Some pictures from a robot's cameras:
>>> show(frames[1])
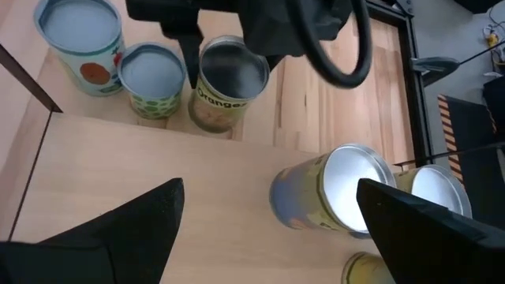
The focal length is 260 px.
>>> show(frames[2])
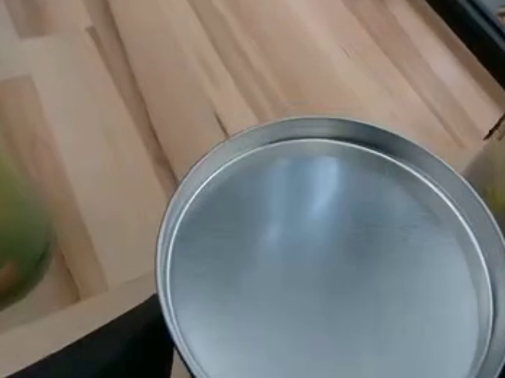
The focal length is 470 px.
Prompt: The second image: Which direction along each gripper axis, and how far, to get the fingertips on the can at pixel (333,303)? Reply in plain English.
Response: To get to the can at pixel (333,303): 0.000 m to the right, 0.012 m up and 0.019 m back.

